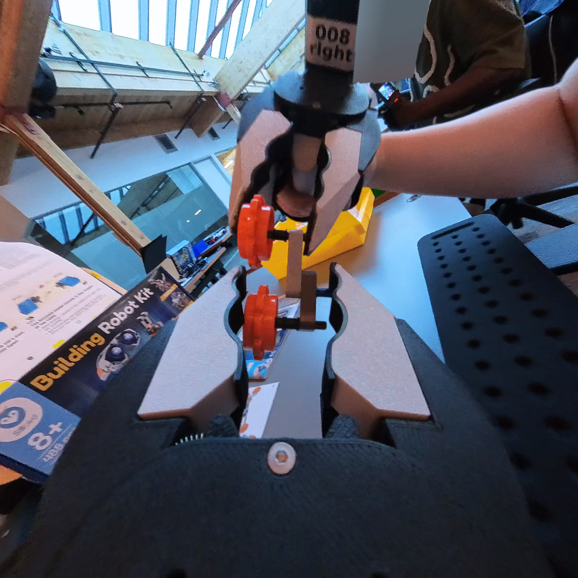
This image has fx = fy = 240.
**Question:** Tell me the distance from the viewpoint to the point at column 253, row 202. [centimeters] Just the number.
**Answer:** 12.2

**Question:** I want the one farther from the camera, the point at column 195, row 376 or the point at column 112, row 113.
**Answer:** point at column 112, row 113

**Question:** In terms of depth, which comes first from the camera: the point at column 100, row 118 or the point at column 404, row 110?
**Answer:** point at column 404, row 110

